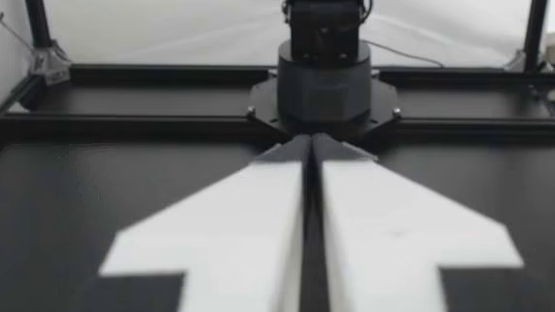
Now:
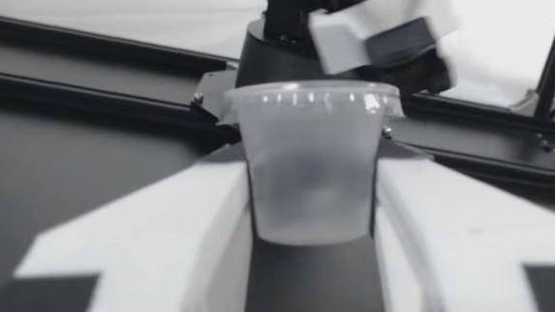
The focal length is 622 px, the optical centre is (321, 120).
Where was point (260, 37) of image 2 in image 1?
[289, 58]
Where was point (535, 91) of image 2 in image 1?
[522, 51]
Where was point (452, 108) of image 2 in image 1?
[457, 76]
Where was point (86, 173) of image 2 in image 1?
[184, 183]
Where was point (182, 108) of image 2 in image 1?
[240, 120]
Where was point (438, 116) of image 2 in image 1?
[444, 85]
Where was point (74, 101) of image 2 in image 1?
[162, 128]
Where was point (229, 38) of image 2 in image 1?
[268, 42]
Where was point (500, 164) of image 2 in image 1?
[488, 123]
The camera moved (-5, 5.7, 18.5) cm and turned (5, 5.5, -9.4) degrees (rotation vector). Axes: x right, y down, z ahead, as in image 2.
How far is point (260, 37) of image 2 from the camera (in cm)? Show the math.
In image 1: (289, 58)
Lens distortion: small
With the camera's turn undone = (289, 58) rotated by (-5, -5.5, 9.4) degrees = (235, 103)
Parallax in y = 103 - 37 = 66 px
Pixels from centre = 103 - 120 = -17 px
Depth = (focal length · move down - pixels from centre · move ahead) / parallax = (622 · 5.7 - (-17) · 18.5) / 66 = (3545.4 - (-314.5)) / 66 = 3859.9 / 66 = 58.5 cm
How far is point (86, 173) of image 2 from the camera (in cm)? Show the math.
In image 1: (184, 183)
Lens distortion: small
With the camera's turn undone = (184, 183) rotated by (-5, -5.5, 9.4) degrees = (105, 211)
Parallax in y = 211 - 173 = 38 px
Pixels from centre = 211 - 120 = 91 px
Depth = (focal length · move down - pixels from centre · move ahead) / parallax = (622 · 5.7 - 91 · 18.5) / 38 = (3545.4 - 1683.5) / 38 = 1861.9 / 38 = 49.0 cm
